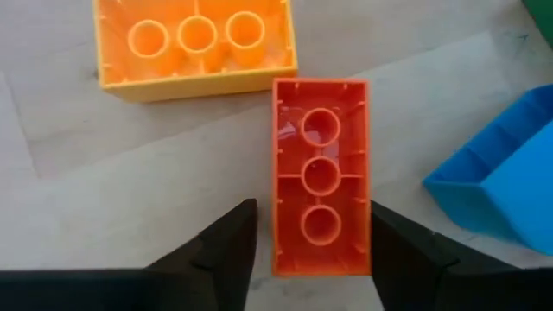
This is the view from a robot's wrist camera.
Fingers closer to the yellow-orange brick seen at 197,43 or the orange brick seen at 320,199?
orange brick
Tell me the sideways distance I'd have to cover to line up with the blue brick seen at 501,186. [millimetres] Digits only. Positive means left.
-58
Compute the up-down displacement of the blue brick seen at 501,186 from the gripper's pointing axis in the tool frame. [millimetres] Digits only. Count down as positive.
-19
